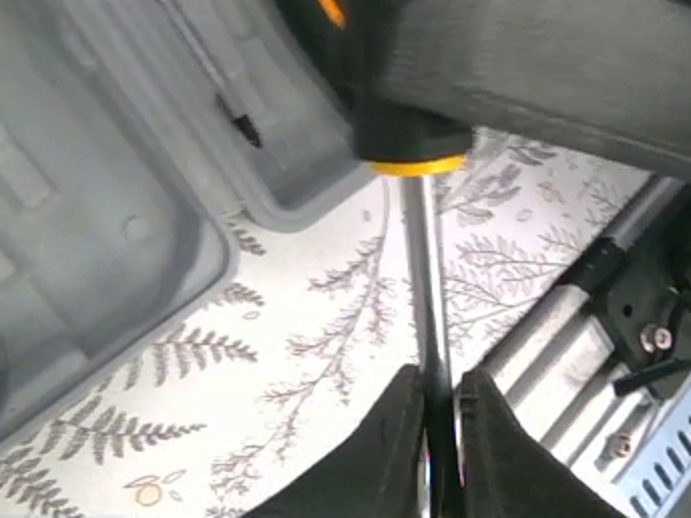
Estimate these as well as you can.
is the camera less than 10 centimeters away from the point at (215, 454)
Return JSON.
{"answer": false}
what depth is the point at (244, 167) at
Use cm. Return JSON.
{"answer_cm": 25.4}
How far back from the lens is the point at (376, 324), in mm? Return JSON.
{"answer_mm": 302}
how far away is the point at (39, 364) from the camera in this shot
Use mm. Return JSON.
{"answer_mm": 237}
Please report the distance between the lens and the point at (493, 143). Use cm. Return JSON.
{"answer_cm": 32.6}
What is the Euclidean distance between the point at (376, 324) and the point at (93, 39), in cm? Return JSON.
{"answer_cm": 13.7}
